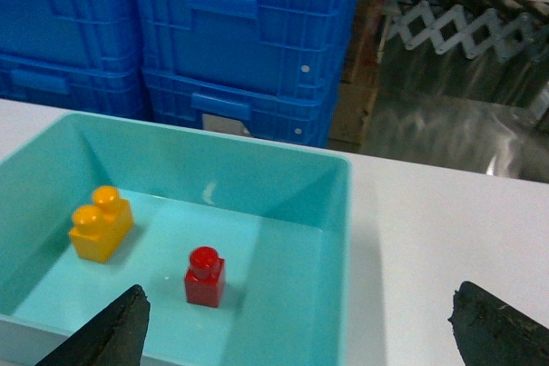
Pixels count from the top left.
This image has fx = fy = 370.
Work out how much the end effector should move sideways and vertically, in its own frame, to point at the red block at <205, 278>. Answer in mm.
63 left, 150 down
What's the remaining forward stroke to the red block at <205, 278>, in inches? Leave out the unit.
6.8
